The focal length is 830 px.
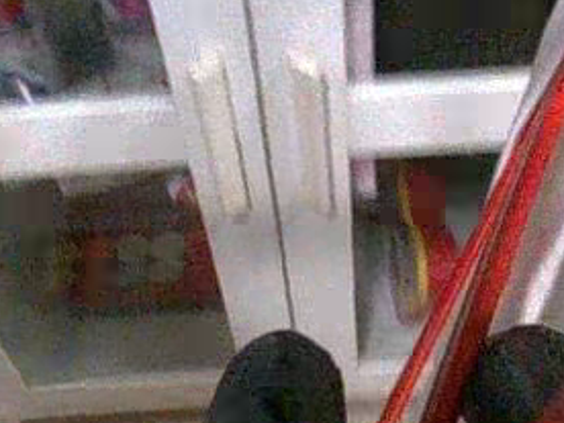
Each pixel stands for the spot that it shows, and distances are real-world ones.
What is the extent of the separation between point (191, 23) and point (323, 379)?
1.638ft

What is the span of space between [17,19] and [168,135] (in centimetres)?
17.8

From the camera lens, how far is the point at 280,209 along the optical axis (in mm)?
690

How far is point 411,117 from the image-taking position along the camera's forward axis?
647 millimetres

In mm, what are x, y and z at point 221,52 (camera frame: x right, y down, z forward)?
(-39, -105, 577)

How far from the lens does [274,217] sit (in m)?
0.69

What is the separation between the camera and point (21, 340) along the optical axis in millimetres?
892

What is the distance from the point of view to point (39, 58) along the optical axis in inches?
28.57

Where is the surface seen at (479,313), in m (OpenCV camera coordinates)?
(0.024, 0.012, 0.098)

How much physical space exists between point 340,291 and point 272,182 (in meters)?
0.16

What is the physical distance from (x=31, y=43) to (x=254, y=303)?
29.5 cm

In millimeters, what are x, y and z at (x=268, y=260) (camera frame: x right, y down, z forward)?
(-11, 45, 736)

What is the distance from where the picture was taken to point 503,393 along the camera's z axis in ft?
0.26

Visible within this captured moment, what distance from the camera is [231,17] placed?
0.56 metres

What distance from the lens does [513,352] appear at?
0.09m

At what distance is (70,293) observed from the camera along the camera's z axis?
3.161 feet
